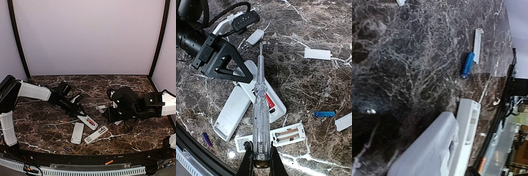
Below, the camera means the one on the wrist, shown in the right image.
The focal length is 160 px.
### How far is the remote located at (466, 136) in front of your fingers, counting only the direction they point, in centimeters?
roughly 9.5 cm

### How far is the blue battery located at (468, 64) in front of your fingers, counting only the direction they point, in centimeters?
roughly 14.5 cm

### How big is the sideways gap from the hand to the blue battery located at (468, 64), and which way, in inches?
right by 2.0 in

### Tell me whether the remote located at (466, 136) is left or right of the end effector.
right

